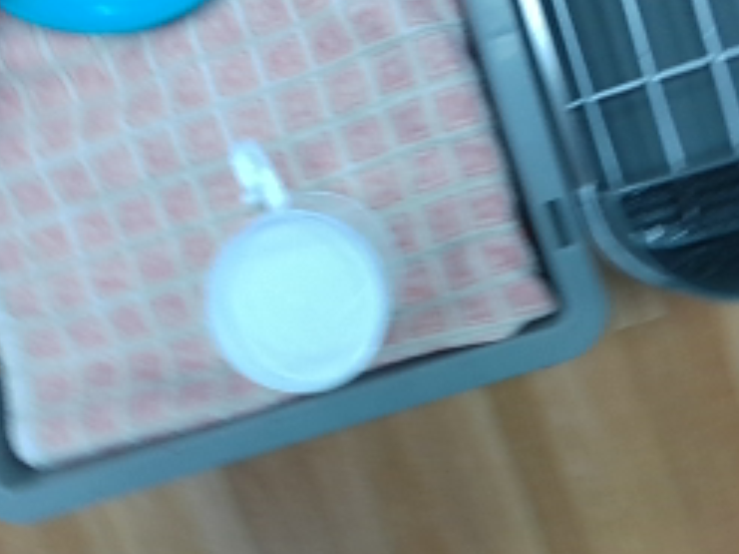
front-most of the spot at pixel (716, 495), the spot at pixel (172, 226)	The spot at pixel (172, 226)
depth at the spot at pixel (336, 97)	0.39m
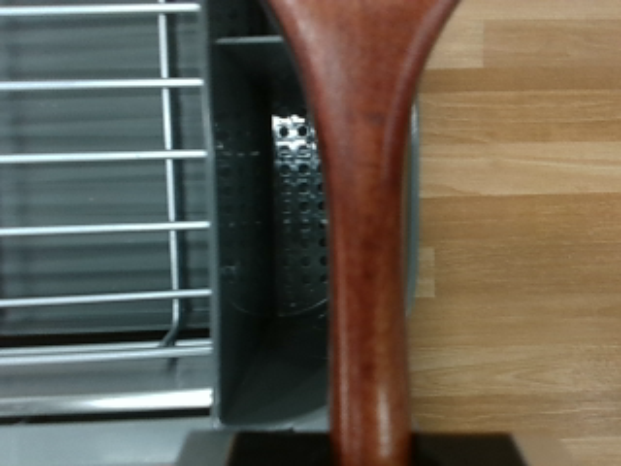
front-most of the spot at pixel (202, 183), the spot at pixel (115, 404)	The spot at pixel (115, 404)
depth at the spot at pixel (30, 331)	0.27m
